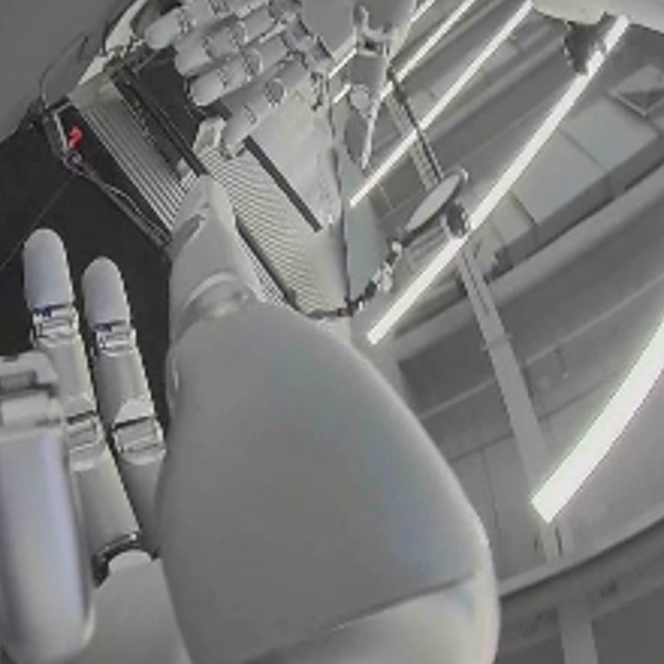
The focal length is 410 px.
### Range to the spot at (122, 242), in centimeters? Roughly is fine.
Roughly 99 cm

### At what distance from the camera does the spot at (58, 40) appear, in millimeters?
Roughly 395 mm

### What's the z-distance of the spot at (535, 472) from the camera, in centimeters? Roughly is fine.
Roughly 214 cm

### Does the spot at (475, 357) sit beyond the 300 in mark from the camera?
No

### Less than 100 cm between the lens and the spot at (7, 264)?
Yes

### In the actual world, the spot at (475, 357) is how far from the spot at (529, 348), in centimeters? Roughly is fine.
Roughly 45 cm

